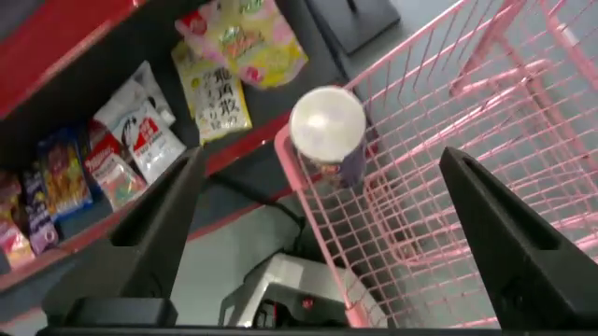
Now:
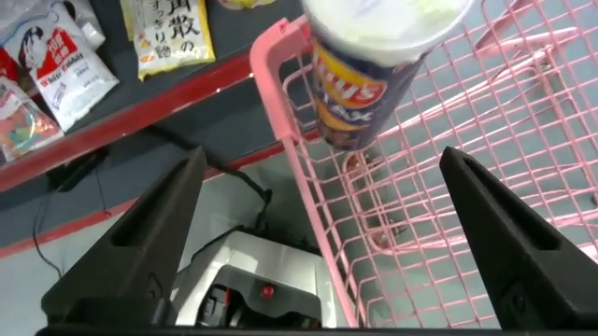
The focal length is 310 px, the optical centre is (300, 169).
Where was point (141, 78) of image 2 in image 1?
[202, 145]
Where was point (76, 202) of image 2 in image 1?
hidden
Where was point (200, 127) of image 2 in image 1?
[242, 168]
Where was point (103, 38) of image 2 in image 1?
[174, 119]
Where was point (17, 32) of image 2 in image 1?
[120, 122]
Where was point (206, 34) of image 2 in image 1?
[245, 109]
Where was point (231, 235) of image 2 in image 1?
[275, 257]
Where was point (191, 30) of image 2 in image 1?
[234, 108]
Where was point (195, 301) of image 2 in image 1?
[249, 315]
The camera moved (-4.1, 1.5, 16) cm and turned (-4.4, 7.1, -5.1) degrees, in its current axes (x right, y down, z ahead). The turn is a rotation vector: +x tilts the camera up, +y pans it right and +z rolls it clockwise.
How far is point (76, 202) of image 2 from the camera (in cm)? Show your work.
In image 1: hidden, so can't triangulate
Estimated depth: about 103.8 cm
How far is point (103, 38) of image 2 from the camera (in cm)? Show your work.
In image 1: (174, 119)
Lens distortion: small
Without the rotation = (174, 119) rotated by (4.4, -7.1, 5.1) degrees = (130, 77)
Shift in y = 77 - 38 = 39 px
Pixels from centre = 77 - 169 = -92 px
Depth = (focal length * move down - pixels from centre * move ahead) / shift = (310 * 1.5 - (-92) * 16) / 39 = (465 - (-1472)) / 39 = 1937 / 39 = 49.7 cm
